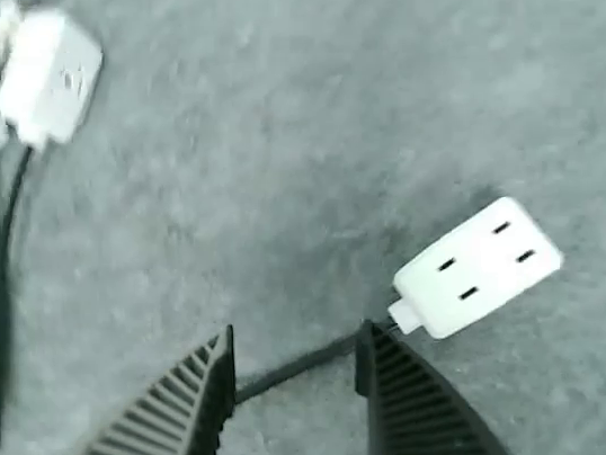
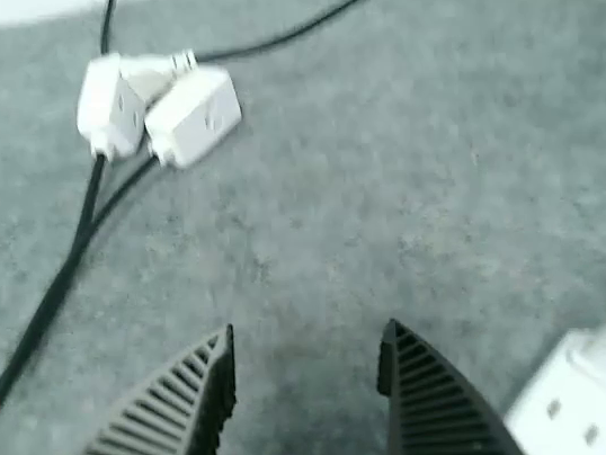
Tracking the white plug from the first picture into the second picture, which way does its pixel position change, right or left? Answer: Left
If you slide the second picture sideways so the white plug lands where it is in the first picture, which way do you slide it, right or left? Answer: Right
